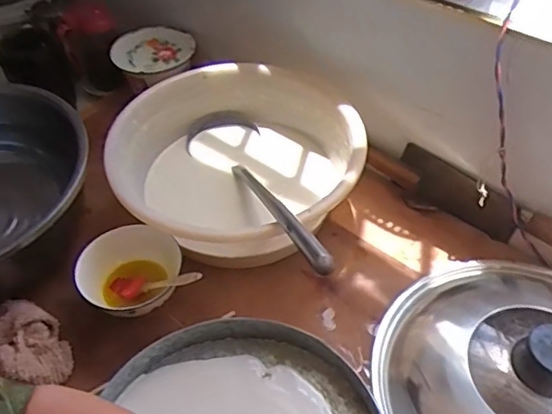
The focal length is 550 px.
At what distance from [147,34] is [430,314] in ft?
2.62

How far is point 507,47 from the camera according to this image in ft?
2.10

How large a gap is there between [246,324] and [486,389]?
0.31 m

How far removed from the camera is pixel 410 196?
87.2 cm

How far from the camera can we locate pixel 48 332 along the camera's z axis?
693 mm

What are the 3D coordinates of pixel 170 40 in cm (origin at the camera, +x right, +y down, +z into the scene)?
(-20.3, -32.2, 106.4)

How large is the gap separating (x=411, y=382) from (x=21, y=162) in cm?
67.6

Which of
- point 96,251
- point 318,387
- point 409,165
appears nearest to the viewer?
point 318,387

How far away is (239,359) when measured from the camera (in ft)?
2.21

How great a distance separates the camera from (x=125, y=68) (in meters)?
1.07

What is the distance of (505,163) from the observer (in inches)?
27.68

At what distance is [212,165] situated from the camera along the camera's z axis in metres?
0.88

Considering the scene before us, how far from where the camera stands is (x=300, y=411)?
2.072 ft

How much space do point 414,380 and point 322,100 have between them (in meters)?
0.45

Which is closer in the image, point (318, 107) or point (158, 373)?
point (158, 373)

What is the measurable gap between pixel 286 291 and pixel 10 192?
46.4 cm

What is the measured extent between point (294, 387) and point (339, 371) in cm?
5.6

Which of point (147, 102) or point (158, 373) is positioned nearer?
point (158, 373)

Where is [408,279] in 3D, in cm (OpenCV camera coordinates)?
(18.4, 10.1, 76.6)

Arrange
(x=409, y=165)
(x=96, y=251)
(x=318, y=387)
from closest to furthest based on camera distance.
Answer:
(x=318, y=387), (x=96, y=251), (x=409, y=165)

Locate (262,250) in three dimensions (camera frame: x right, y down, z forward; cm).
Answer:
(-1.8, 5.9, 74.4)

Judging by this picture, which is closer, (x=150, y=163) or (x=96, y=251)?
(x=96, y=251)

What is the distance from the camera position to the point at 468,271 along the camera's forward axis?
756 millimetres
